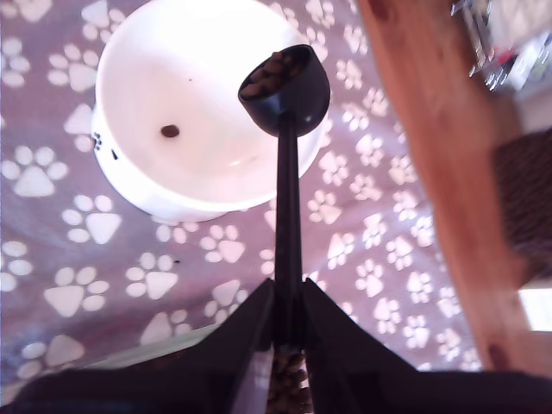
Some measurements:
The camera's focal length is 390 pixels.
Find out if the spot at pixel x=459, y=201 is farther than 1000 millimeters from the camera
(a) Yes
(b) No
b
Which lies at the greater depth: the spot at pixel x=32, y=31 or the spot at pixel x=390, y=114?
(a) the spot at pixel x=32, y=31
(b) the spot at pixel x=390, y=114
b
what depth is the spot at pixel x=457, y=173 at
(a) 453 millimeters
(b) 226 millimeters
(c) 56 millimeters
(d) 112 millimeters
a
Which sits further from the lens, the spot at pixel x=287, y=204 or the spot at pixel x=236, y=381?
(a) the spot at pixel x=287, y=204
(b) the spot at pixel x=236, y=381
a
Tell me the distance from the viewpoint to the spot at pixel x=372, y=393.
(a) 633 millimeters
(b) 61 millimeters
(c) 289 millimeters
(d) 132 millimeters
b
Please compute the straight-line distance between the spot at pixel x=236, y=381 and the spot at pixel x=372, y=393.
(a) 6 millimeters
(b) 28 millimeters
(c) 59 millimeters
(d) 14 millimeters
b
